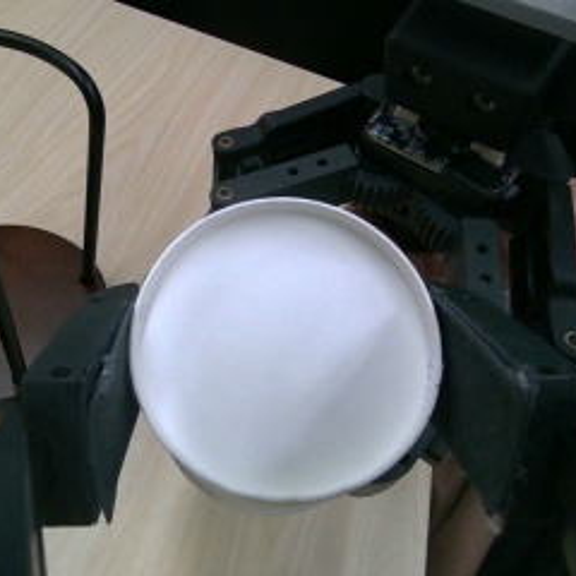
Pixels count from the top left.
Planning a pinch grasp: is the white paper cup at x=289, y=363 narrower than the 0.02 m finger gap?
no
